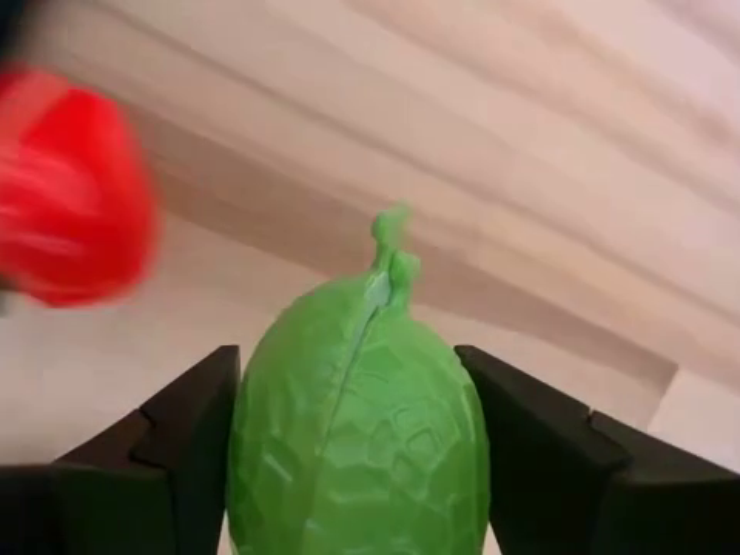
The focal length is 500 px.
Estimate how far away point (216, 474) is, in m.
0.078
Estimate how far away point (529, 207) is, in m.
0.182
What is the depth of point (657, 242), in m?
0.191
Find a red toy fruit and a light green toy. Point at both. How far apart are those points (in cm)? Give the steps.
Red toy fruit: at (22, 182), depth ≈ 11.3 cm
Light green toy: at (361, 447), depth ≈ 7.1 cm
Gap in the image plane ≈ 8.7 cm
Depth gap = 11.3 - 7.1 = 4.2 cm
Distance = sqrt(gap in the image plane^2 + depth gap^2) = sqrt(8.7^2 + 4.2^2) = 9.7 cm
